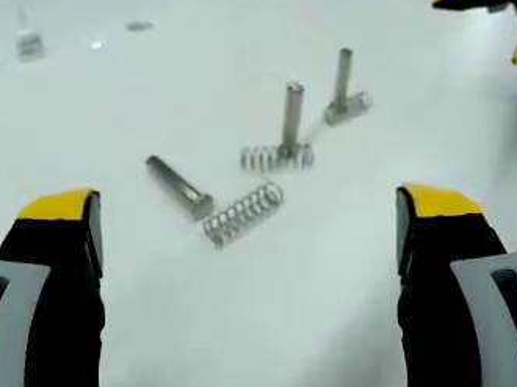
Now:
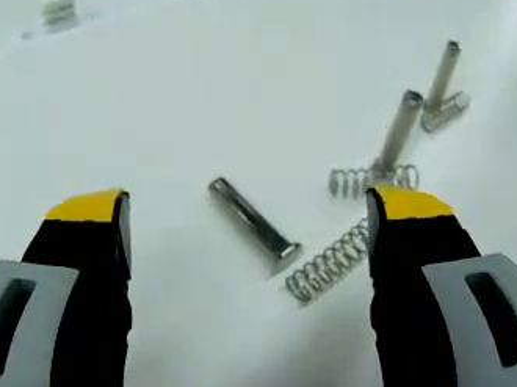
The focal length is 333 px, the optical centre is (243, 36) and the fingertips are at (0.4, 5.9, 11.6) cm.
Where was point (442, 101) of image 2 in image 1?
[345, 98]
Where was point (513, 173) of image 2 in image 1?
[412, 152]
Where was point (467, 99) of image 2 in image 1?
[371, 97]
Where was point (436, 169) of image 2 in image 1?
[334, 151]
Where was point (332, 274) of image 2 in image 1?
[240, 223]
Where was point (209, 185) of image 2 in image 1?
[144, 161]
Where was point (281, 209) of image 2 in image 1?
[200, 176]
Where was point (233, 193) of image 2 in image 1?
[163, 166]
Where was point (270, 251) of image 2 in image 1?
[190, 205]
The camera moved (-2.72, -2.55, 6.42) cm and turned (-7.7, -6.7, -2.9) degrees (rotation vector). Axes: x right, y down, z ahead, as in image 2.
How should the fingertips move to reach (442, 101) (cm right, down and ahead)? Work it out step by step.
In image 1: (345, 98)
Lens distortion: too large to triangulate
Estimated depth ≈ 22.0 cm
Right of the camera ≈ 15.3 cm
Down from the camera ≈ 5.0 cm
From the fingertips = (right, down, depth) − fingertips = (15.3, 5.0, 22.0) − (0.4, 5.9, 11.6) = (14.9, -0.9, 10.4) cm
Between the fingers? no
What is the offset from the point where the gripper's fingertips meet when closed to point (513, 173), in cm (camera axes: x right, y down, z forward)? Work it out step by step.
In image 1: (412, 152)
Lens distortion: too large to triangulate
Estimated depth ≈ 16.0 cm
Right of the camera ≈ 18.8 cm
Down from the camera ≈ 9.5 cm
From the fingertips = (right, down, depth) − fingertips = (18.8, 9.5, 16.0) − (0.4, 5.9, 11.6) = (18.4, 3.6, 4.4) cm
Between the fingers? no
